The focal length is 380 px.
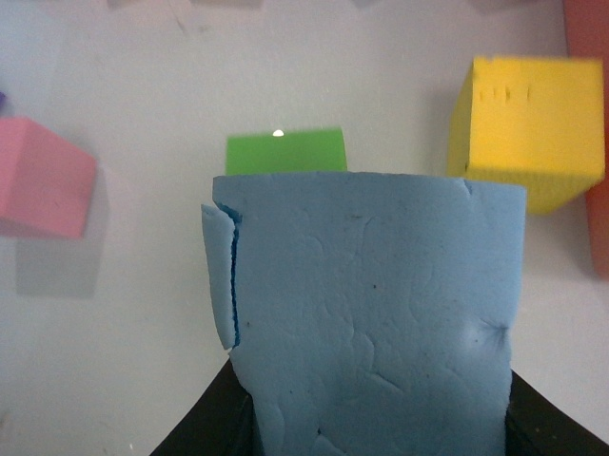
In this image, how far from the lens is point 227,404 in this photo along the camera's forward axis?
0.222 ft

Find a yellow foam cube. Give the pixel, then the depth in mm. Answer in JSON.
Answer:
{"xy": [528, 128], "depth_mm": 180}

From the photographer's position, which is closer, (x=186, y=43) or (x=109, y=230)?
(x=109, y=230)

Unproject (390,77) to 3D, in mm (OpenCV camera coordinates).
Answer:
(61, -111, 270)

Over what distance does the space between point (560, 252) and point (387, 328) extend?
0.212 metres

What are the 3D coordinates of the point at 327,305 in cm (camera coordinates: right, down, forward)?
(0.4, 1.3, 6.8)

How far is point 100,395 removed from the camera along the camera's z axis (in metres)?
0.245

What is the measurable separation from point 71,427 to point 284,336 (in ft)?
0.825

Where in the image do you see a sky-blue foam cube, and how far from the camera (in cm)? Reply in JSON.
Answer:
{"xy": [371, 304], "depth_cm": 6.7}

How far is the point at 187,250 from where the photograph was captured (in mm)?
261

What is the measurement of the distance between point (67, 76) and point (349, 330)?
353 mm

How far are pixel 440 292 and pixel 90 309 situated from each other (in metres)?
0.263

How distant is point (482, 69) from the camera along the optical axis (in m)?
0.191

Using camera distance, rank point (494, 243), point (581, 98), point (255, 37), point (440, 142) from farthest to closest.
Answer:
1. point (255, 37)
2. point (440, 142)
3. point (581, 98)
4. point (494, 243)

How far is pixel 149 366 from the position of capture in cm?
24.5

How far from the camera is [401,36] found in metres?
0.277

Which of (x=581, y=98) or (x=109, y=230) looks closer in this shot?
(x=581, y=98)

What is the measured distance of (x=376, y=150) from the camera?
0.258 meters

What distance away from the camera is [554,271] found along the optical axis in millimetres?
225
